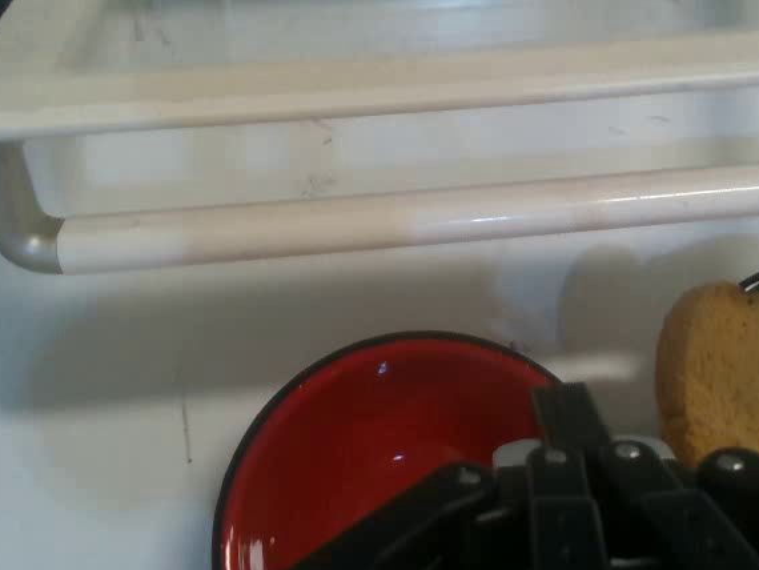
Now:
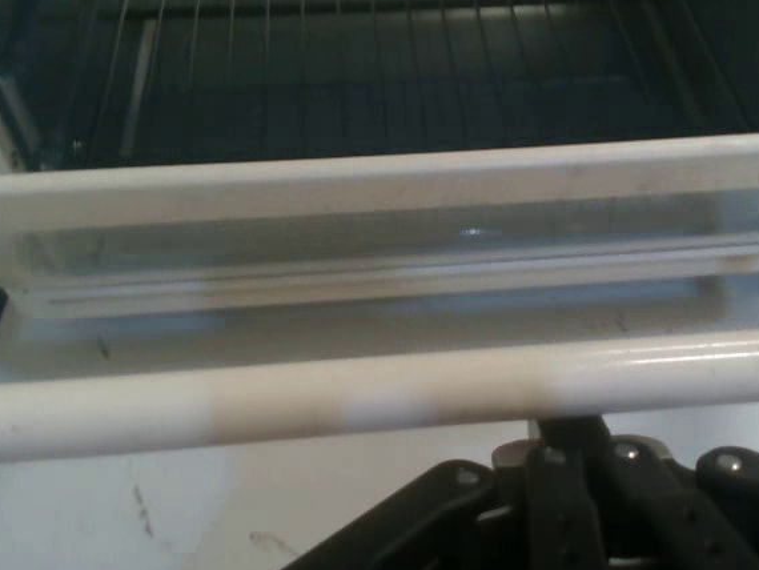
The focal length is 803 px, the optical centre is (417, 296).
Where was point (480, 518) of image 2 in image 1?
moved
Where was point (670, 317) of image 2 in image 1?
out of view
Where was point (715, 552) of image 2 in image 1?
on the gripper
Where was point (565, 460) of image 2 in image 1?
on the gripper
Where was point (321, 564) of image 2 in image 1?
on the gripper
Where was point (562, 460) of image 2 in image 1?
on the gripper
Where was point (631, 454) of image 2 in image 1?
on the gripper
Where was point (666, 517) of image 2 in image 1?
on the gripper
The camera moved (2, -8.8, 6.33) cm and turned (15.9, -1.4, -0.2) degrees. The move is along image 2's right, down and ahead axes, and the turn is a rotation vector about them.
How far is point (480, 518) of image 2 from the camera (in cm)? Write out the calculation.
Same point in image 1: it moved, so can't triangulate
Depth: about 13.1 cm
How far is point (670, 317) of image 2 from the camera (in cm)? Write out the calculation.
Same point in image 1: out of view, so can't triangulate
Depth: about 45.6 cm
